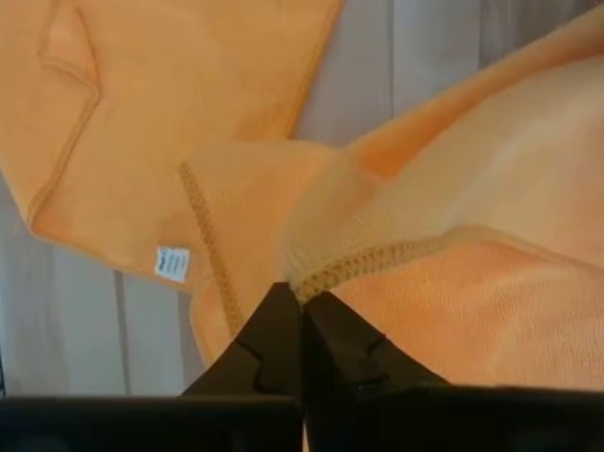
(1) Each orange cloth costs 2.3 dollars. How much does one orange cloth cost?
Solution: One orange cloth costs 2.3 dollars.
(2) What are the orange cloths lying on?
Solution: A grey, plank-patterned surface.
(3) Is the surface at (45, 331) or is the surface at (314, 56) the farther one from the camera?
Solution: The surface at (45, 331).
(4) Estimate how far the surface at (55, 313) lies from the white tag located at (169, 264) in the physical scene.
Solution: Approximately 9.5 centimeters.
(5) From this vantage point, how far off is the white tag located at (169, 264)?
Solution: Approximately 29.1 centimeters.
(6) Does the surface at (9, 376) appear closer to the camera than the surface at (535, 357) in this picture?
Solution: No.
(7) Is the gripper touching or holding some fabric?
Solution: Yes, it is.
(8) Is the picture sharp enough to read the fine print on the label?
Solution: No, the image is too soft and blurry to read the fine print.
